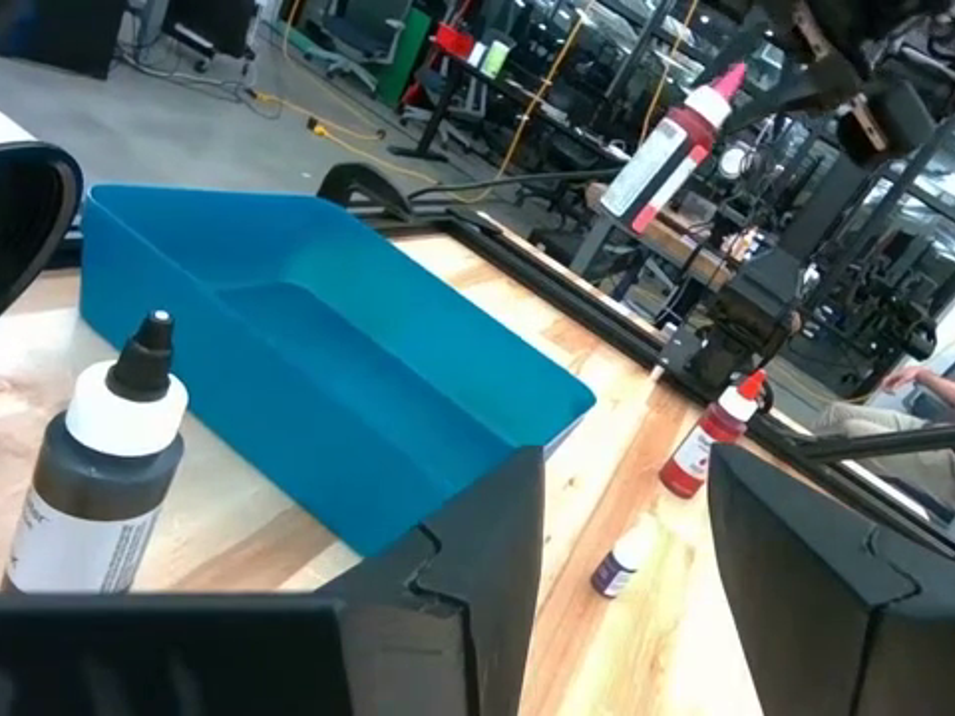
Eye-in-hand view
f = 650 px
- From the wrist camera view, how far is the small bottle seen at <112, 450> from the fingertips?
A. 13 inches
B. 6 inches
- B. 6 inches
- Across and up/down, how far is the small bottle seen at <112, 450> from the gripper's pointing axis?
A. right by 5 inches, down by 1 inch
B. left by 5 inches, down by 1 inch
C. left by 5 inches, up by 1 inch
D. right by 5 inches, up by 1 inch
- B. left by 5 inches, down by 1 inch
